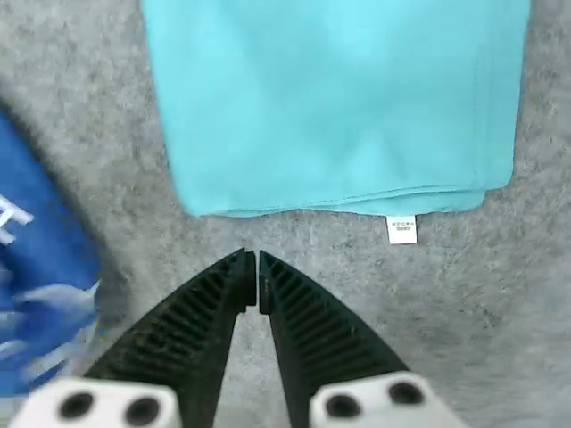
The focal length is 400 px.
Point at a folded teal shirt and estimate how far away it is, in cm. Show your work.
Position in the image: (330, 99)
Endpoints: (158, 108), (517, 108)
Size in the image = 517 - 158 = 359 px
True size ~ 16.7 cm
Depth = focal length * true size / size in the image = 400 * 16.7 / 359 = 18.6 cm
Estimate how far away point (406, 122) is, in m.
0.190
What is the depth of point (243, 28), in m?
0.186
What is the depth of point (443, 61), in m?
0.179
